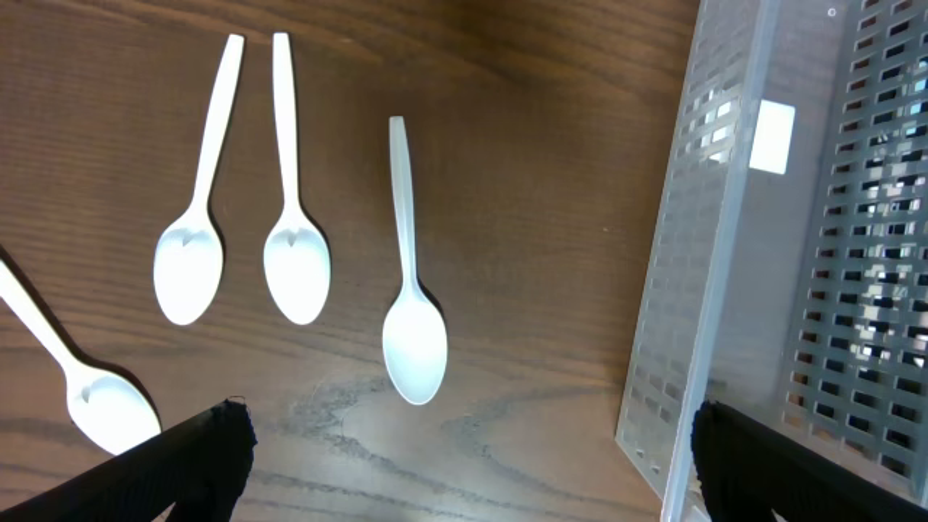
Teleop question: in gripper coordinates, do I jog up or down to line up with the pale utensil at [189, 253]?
Down
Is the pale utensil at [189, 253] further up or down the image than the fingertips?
Up
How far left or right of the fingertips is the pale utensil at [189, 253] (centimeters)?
15.9 centimeters left
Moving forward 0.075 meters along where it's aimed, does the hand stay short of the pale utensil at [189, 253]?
Yes
